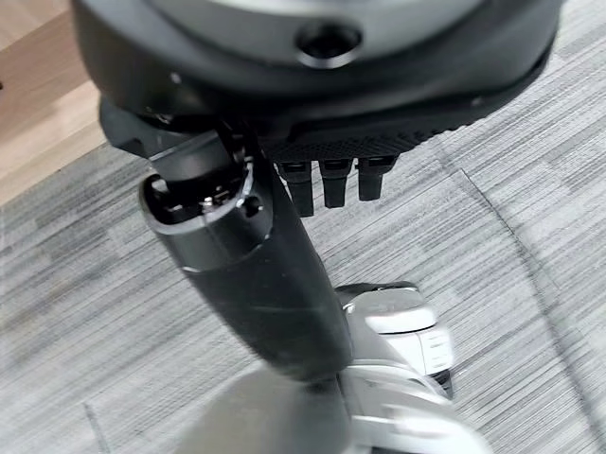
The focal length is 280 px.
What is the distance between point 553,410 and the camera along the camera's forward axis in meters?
0.46

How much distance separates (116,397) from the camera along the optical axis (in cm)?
54.3

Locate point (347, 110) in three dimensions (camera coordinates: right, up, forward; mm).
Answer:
(9, 23, 53)

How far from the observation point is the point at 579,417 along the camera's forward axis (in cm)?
45.5

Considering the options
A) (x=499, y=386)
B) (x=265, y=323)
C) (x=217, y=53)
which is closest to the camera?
(x=217, y=53)

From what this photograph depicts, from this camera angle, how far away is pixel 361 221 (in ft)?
1.80

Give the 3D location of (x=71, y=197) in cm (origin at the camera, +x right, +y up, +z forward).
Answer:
(-50.4, 8.4, 62.5)

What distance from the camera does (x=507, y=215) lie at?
0.53 meters

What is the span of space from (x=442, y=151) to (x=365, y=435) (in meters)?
0.57

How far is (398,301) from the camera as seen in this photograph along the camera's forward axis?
31.2 centimetres

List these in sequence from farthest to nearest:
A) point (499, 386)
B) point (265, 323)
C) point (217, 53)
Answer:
point (499, 386), point (265, 323), point (217, 53)

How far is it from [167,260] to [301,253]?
1.877 feet

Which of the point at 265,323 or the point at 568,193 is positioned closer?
the point at 265,323

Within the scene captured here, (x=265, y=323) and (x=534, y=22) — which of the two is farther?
(x=265, y=323)

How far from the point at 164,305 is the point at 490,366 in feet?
1.97

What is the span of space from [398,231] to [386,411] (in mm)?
463

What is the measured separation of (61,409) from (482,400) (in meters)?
0.77

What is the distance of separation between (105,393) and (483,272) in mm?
740

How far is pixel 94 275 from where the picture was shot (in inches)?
23.23

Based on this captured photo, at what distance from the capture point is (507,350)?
1.592 feet

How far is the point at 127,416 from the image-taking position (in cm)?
53.5

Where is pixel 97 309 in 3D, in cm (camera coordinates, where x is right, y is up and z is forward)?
(-41.3, -15.0, 57.7)
